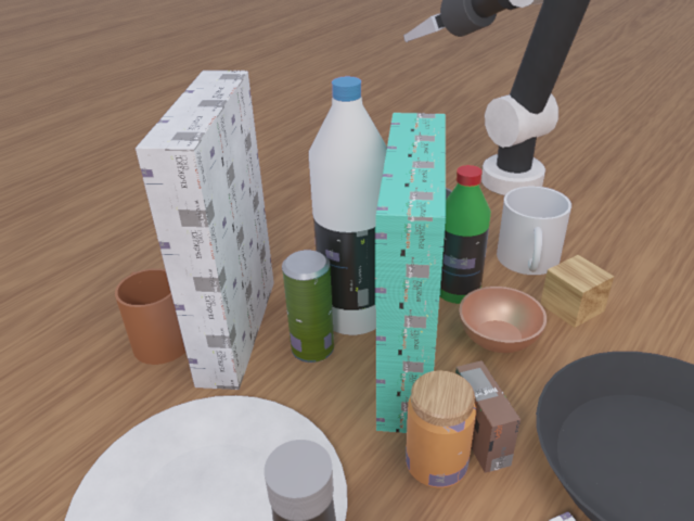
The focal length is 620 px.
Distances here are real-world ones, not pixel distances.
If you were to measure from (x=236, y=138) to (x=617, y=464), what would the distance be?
513 mm

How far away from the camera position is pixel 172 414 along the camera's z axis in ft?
2.179

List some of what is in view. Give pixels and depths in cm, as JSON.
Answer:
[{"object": "box", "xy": [408, 261], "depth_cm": 52.3}, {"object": "cube", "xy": [576, 290], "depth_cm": 75.4}, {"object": "jar", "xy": [439, 429], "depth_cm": 54.8}]

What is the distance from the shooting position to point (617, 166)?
1.126m

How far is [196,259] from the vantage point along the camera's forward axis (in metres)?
0.604

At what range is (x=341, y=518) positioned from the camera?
0.559m

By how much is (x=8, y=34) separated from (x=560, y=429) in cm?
207.1

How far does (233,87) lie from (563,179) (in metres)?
0.670

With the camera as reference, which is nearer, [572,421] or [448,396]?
[448,396]

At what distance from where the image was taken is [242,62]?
1.675m

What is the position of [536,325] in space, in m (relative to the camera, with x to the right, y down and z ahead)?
(0.232, 0.079, 0.754)

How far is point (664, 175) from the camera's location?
1095 millimetres

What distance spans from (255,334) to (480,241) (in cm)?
30.6

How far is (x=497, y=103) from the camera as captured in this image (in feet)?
3.254

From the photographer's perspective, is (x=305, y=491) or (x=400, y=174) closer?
(x=305, y=491)

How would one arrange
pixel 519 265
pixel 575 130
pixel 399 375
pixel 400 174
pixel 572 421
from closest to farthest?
pixel 400 174 < pixel 399 375 < pixel 572 421 < pixel 519 265 < pixel 575 130

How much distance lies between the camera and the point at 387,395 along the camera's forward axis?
623 mm

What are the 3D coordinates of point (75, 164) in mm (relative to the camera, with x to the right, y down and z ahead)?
(-528, -187, 1197)
